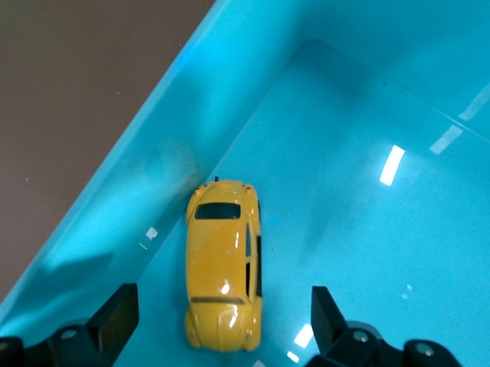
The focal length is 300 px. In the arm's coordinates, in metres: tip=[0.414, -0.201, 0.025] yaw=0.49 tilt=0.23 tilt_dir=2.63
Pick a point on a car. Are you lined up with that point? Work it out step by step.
Car: at (223, 267)
Where the gripper would land: (227, 292)
Error right in the picture: about -0.001 m
Error up in the picture: about 0.013 m
Picture right, in the arm's axes = (cos(yaw), sin(yaw)) = (cos(0.49), sin(0.49)) = (0.882, 0.471)
Picture up, in the arm's axes = (-sin(yaw), cos(yaw)) = (-0.471, 0.882)
Move = error right * picture right + error up * picture up = -0.001 * (0.882, 0.471) + 0.013 * (-0.471, 0.882) = (-0.007, 0.011) m
New position = tip + move = (0.414, -0.201) + (-0.007, 0.011) = (0.407, -0.190) m
Length of the move = sqrt((-0.007)^2 + 0.011^2) = 0.013 m
Lined up (within 0.02 m)? 0.013 < 0.02, so yes
